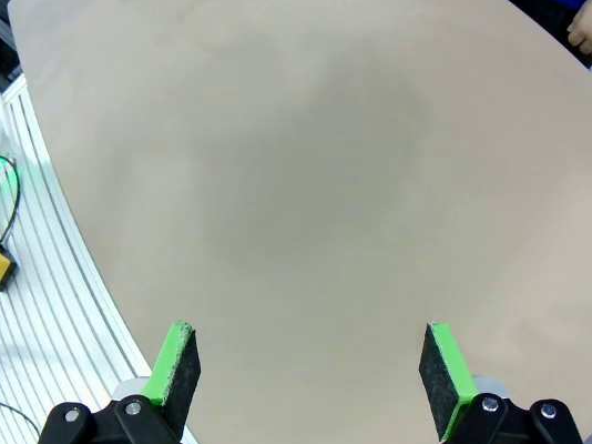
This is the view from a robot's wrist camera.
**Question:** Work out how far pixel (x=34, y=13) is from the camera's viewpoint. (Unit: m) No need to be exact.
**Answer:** Maybe 0.60 m.

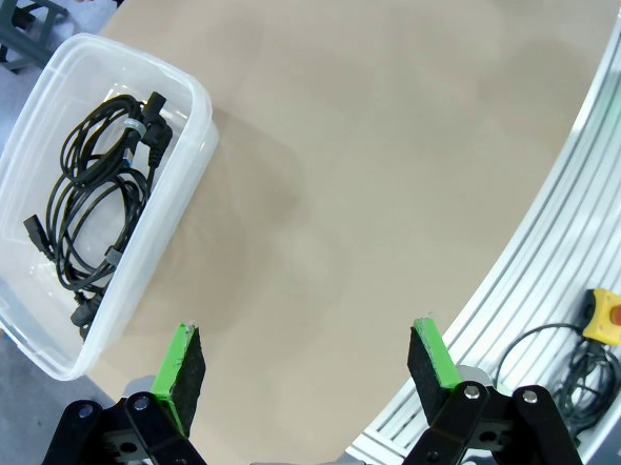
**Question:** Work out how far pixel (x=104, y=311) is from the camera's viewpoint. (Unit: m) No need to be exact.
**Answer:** Maybe 0.31 m.

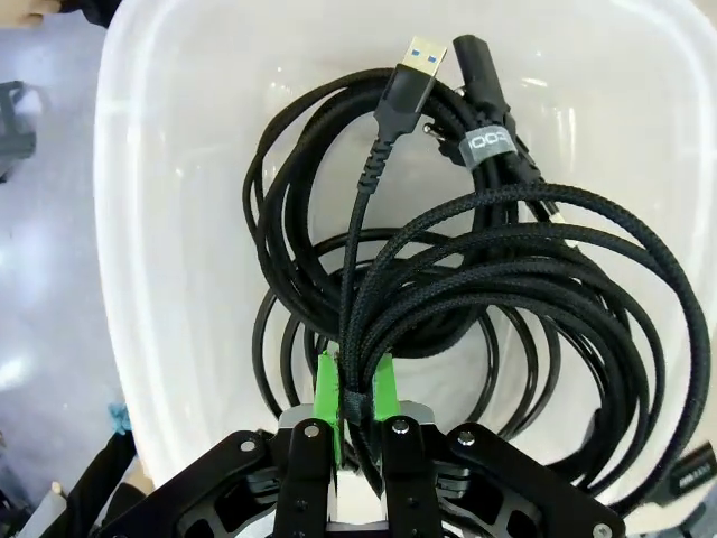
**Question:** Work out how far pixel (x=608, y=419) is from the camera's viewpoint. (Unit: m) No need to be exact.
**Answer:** Maybe 0.13 m.

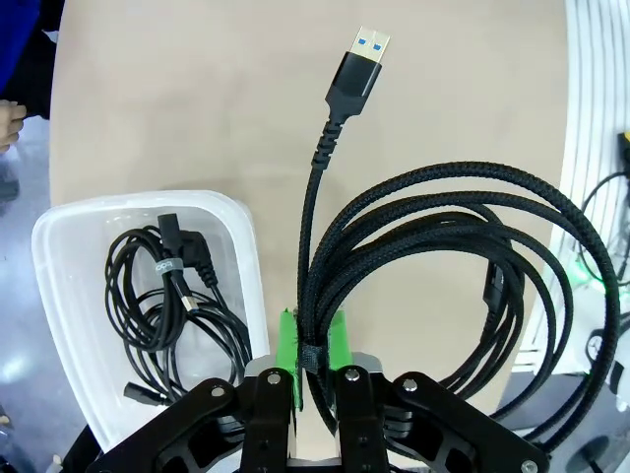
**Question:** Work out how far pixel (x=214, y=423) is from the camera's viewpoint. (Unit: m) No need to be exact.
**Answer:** Maybe 0.09 m.

